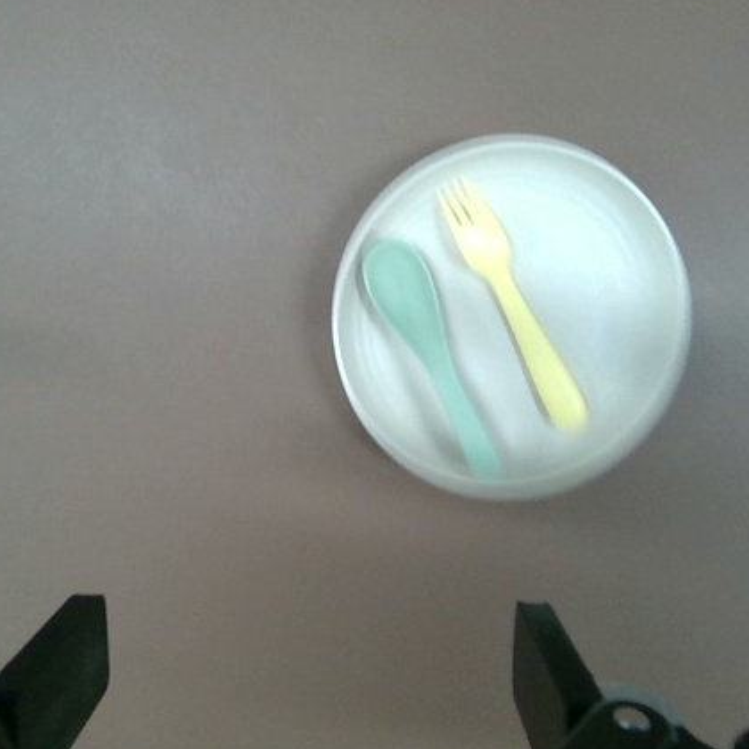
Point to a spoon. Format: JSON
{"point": [430, 348]}
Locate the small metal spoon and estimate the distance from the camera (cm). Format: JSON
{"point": null, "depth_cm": null}
